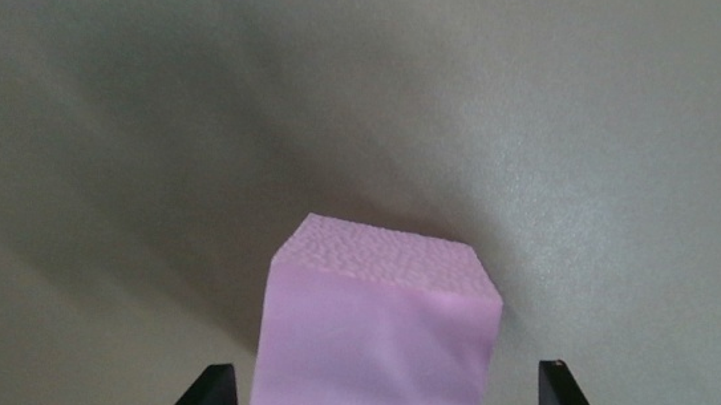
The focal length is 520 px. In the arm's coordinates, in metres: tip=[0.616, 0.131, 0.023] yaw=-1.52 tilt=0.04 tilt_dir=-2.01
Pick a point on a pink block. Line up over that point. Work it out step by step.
Pink block: at (373, 380)
Spot straight below the gripper: (388, 368)
Error right in the picture ≈ -0.002 m
Error up in the picture ≈ 0.014 m, ignoring height (the point only appears below the landing spot because of the viewpoint)
Picture right, in the arm's axes = (cos(yaw), sin(yaw)) = (cos(-1.52), sin(-1.52)) = (0.051, -0.999)
Picture up, in the arm's axes = (-sin(yaw), cos(yaw)) = (0.999, 0.051)
Move = error right × picture right + error up × picture up = -0.002 × (0.051, -0.999) + 0.014 × (0.999, 0.051) = (0.014, 0.003) m
Goal = tip + move = (0.616, 0.131) + (0.014, 0.003) = (0.630, 0.134) m
Length of the move = √(0.014² + 0.003²) = 0.014 m
Lined up to begin with (within 0.02 m)? 0.014 < 0.02, so yes
